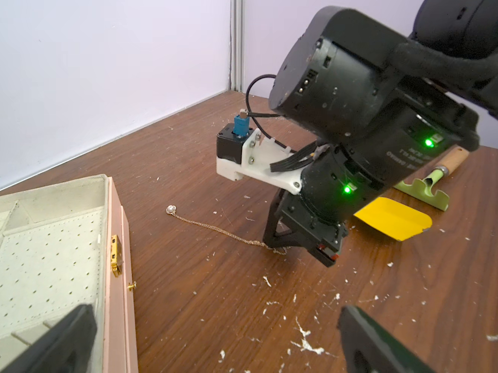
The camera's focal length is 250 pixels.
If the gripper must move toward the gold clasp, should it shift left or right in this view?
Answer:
left
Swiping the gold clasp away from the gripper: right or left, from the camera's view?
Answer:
left
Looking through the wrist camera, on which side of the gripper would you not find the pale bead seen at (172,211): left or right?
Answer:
right
